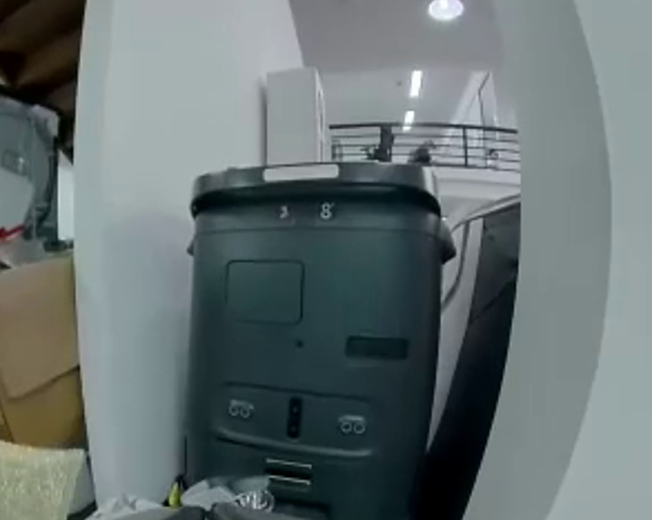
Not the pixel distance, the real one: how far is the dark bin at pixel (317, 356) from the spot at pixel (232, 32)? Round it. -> 156 centimeters.
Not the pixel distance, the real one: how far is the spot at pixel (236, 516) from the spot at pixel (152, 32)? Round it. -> 115 centimeters.
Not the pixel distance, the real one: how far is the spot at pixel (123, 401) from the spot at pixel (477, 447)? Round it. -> 88 centimeters.
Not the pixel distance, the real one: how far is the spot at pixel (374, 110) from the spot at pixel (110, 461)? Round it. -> 640 centimeters.
